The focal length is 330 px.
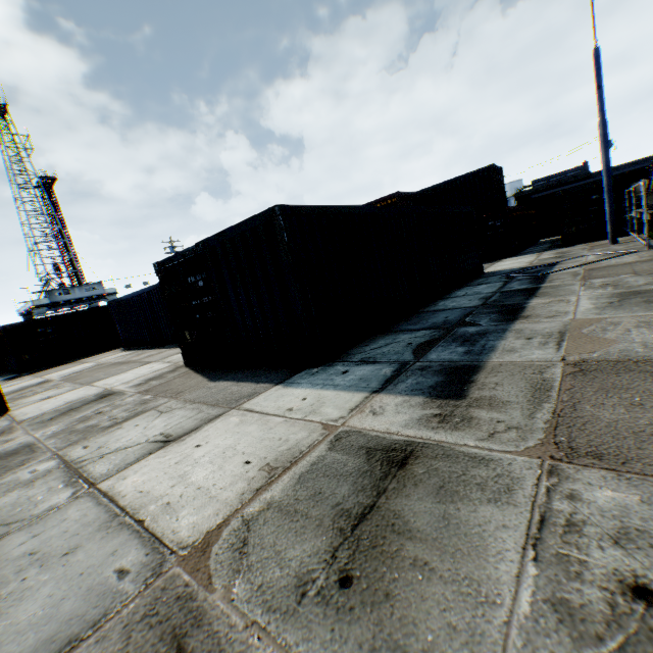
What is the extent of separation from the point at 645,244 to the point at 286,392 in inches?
502

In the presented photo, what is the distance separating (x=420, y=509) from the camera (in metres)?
2.21

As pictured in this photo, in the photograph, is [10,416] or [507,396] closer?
[507,396]

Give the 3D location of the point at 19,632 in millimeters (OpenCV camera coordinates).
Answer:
(-1884, 1877, 2006)

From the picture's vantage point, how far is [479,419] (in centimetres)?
313

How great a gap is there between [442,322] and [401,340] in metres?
1.30

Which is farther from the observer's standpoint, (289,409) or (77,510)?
(289,409)

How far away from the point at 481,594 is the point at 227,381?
19.2 ft

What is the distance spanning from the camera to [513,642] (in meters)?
1.39

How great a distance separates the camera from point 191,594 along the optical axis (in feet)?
6.51

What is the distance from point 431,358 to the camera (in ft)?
16.9

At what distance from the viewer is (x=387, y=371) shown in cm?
504

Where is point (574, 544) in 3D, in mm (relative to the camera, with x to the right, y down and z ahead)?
(1323, 1160, 1738)

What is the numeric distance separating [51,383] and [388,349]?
13471 mm

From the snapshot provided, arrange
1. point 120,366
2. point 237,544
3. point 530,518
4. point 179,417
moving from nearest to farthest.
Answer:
point 530,518 → point 237,544 → point 179,417 → point 120,366

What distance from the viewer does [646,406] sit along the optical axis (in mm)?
2734

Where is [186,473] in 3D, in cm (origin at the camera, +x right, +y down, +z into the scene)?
(-147, 154, 342)

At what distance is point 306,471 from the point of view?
2.95 metres

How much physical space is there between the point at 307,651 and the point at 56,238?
2719 inches

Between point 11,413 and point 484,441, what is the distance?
11.3 meters

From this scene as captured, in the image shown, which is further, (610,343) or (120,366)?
(120,366)

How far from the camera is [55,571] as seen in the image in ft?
8.02

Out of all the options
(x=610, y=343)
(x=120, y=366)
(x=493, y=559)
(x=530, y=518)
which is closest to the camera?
(x=493, y=559)
